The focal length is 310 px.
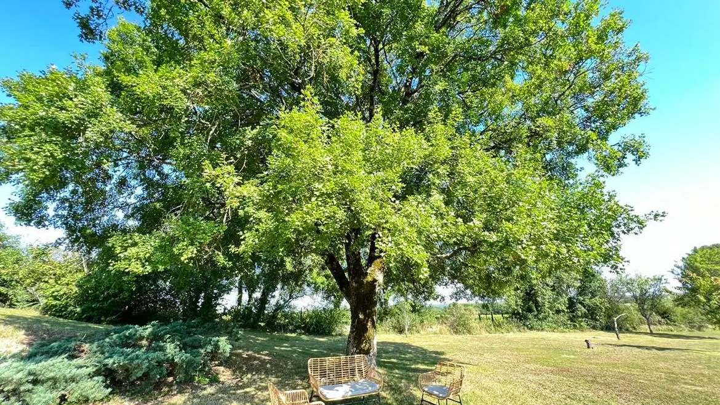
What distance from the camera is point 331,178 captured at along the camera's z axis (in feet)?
18.5

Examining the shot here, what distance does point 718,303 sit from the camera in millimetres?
23906

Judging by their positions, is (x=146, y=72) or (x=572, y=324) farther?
(x=572, y=324)

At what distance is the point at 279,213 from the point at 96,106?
4.95 meters

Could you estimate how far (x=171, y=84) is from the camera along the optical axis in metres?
6.94

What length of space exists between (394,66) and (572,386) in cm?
1134

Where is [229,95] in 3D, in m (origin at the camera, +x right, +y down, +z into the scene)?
(-3.29, -2.70, 7.71)

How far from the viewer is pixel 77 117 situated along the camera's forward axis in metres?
6.62

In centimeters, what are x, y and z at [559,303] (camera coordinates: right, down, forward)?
(2138, 1077, 3278)

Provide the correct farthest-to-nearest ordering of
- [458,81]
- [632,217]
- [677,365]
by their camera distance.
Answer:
[677,365]
[458,81]
[632,217]

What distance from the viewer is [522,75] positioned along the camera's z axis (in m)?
10.3

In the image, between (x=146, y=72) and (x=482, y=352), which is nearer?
(x=146, y=72)

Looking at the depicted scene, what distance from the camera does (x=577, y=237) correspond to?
21.6ft

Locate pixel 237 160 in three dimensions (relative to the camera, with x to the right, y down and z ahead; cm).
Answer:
(-337, -116, 841)

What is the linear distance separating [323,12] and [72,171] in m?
7.11

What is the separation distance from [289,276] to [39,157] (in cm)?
1367

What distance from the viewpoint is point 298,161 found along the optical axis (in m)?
5.67

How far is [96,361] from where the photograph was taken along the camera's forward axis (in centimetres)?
643

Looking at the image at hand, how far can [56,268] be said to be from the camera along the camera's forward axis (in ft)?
57.3

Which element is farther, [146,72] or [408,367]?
[408,367]

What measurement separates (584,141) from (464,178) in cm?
441

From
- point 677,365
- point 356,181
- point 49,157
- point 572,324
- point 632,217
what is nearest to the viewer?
point 356,181

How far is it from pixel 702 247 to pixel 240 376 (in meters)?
63.5
